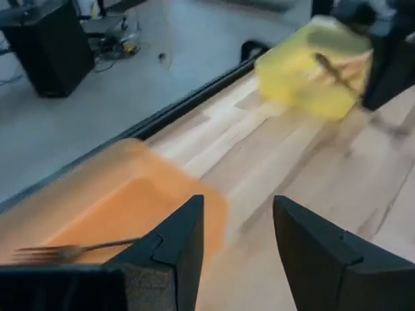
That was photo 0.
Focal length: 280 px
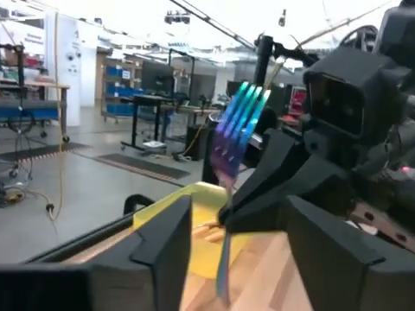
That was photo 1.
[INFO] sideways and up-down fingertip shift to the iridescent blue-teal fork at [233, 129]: Left: 0 cm / up: 2 cm.
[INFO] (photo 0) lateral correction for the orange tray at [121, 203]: Left: 14 cm.
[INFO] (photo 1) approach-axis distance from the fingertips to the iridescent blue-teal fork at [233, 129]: 4 cm.
